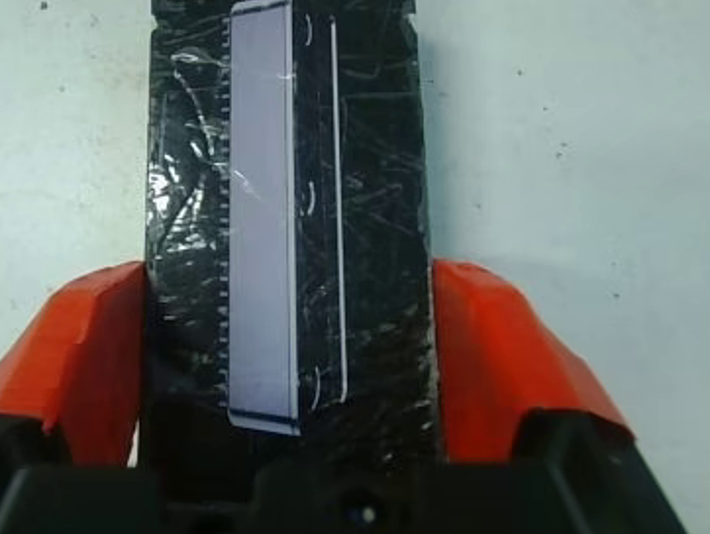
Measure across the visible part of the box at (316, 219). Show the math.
True size: about 5.7 cm
Endpoints: (148, 227), (426, 215)
Size in the image = sqrt((426 - 148)^2 + (227 - 215)^2) = 278 px
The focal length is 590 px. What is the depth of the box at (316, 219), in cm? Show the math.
Distance = focal length * true size / size in the image = 590 * 5.7 / 278 = 12.1 cm
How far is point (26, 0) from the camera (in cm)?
16.5
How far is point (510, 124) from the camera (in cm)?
14.9
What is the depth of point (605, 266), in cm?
14.2
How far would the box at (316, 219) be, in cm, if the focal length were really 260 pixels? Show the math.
Distance = focal length * true size / size in the image = 260 * 5.7 / 278 = 5.3 cm
